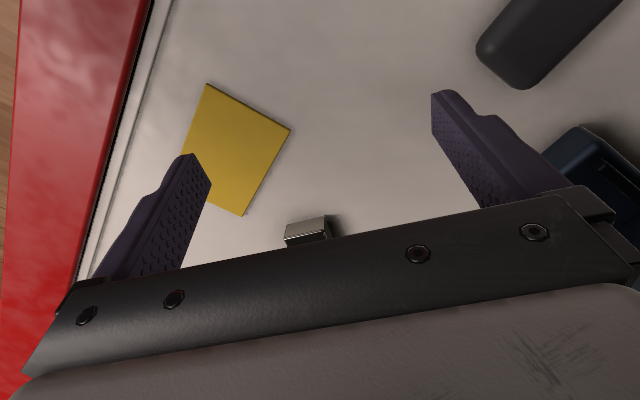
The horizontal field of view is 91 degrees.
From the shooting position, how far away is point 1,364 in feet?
1.985

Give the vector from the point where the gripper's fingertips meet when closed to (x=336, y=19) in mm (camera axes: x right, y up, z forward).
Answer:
(18, 123, 112)

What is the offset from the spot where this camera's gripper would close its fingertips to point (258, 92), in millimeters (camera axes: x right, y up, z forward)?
(-54, 75, 150)

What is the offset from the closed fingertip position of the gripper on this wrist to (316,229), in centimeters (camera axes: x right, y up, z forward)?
(0.0, -6.1, 20.9)

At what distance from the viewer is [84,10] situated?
0.257 m

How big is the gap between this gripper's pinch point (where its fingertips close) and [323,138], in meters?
0.177

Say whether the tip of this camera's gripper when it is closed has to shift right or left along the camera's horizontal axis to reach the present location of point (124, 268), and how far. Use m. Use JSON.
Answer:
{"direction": "left", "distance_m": 0.057}

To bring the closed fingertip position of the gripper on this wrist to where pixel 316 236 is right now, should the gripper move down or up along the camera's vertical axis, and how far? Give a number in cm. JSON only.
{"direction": "down", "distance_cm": 6.9}

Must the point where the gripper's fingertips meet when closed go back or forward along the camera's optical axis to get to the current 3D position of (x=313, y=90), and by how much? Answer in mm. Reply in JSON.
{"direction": "forward", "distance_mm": 146}

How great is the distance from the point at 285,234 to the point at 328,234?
5.1 centimetres

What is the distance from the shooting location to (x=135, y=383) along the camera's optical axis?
0.174 feet

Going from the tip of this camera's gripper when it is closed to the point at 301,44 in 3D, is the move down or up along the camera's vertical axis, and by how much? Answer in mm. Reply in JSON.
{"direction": "up", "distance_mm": 108}

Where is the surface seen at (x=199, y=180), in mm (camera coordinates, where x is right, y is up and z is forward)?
(-57, 9, 150)

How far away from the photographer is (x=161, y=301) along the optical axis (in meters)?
0.066

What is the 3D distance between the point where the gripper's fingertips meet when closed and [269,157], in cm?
19.0

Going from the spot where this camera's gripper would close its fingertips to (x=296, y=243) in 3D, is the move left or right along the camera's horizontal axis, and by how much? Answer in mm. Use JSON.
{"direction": "left", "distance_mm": 24}

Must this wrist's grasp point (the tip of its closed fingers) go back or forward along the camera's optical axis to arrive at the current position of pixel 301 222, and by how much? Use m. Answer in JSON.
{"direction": "forward", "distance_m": 0.230}

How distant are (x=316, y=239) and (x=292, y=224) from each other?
0.038m

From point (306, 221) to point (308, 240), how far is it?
2.5 cm

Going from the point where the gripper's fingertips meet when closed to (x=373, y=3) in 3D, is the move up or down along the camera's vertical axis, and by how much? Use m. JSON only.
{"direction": "up", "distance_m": 0.131}
